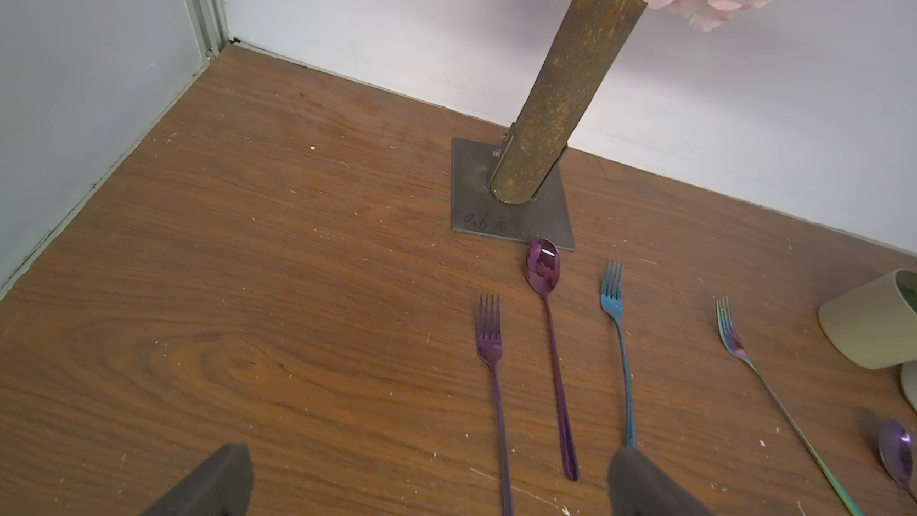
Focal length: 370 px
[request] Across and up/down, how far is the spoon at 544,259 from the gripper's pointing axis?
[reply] Right by 5.0 in, down by 4.1 in.
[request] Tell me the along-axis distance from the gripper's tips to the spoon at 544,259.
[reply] 11.3 in.
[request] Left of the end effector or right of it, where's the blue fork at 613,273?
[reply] Right.
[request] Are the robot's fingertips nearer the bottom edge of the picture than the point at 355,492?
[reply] No.
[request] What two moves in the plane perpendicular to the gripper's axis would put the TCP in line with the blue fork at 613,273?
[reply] Right by 8.8 in, down by 5.4 in.
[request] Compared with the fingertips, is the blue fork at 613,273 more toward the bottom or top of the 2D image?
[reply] Top.
